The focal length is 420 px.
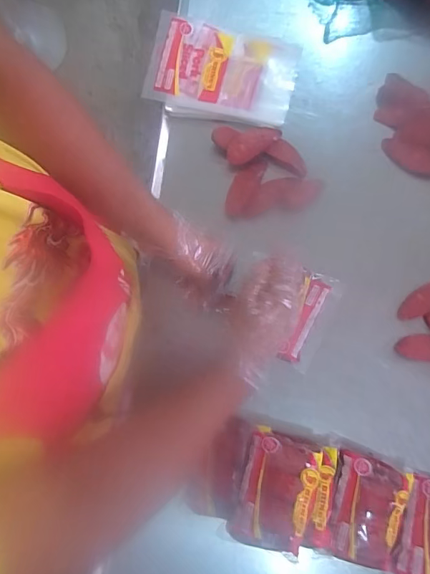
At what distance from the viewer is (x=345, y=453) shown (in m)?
0.56

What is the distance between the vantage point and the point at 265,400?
594 mm

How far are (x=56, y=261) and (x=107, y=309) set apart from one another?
70 mm

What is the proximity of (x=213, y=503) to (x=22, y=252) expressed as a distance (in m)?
0.40

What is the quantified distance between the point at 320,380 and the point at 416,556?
0.24 metres

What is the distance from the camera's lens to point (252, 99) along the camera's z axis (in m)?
0.69

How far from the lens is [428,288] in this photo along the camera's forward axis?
0.62 m

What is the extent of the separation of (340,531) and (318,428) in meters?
0.13

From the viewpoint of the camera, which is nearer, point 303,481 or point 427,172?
point 303,481

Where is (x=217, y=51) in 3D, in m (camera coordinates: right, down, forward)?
(0.004, -0.390, 0.700)

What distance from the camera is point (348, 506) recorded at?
1.765ft

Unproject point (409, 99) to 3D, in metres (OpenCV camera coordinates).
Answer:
(0.315, -0.302, 0.679)

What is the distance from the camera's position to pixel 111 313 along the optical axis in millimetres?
406

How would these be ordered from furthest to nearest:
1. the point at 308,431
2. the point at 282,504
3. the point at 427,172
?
1. the point at 427,172
2. the point at 308,431
3. the point at 282,504

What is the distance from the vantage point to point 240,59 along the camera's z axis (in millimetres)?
700

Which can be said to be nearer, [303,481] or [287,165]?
[303,481]

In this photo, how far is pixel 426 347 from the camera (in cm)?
61.1

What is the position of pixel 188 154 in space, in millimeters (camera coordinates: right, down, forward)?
(-44, -223, 708)

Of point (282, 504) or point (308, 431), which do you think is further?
point (308, 431)

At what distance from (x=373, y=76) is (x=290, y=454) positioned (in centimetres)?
61.9

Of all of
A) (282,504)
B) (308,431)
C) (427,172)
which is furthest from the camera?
(427,172)

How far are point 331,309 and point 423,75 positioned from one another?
43.8cm

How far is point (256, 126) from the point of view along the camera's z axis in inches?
27.02
